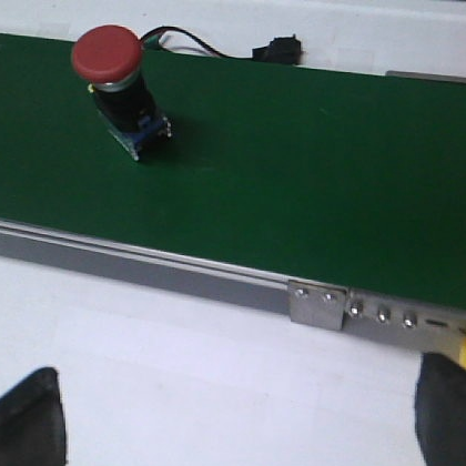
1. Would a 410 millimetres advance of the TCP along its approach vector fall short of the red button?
No
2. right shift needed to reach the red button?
No
